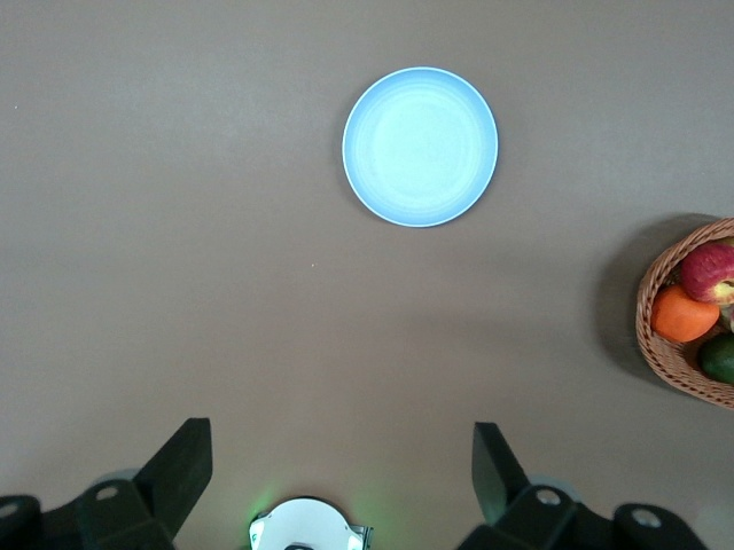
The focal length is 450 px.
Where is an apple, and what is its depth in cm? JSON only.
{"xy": [707, 268], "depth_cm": 51.4}
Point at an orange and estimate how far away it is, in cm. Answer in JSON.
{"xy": [681, 320], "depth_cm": 55.5}
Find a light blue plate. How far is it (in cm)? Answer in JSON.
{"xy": [419, 146], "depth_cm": 58.6}
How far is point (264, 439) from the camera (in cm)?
70.4
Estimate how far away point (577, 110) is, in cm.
57.4
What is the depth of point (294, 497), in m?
0.73
